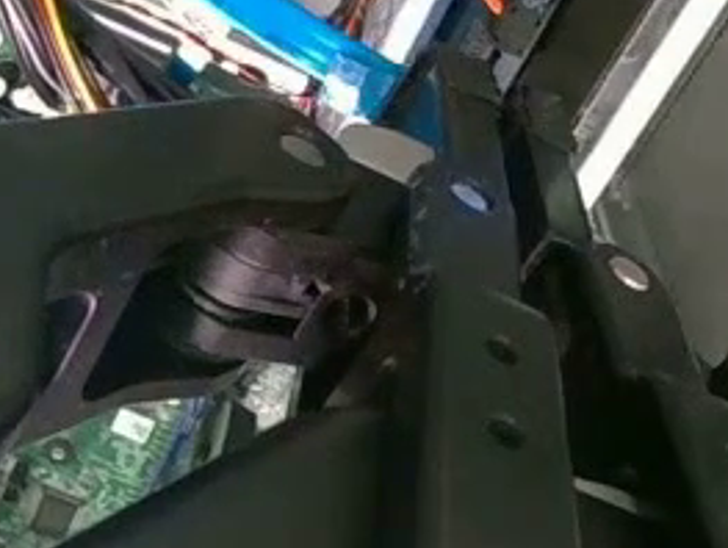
If I'm looking through this camera, how far away is the point at (261, 181)? Answer: approximately 104 millimeters
If I'm looking through this camera, how far away is the point at (341, 256)? Answer: approximately 113 millimeters
If I'm looking through this camera, how far away is the point at (532, 496)? Answer: approximately 77 millimeters
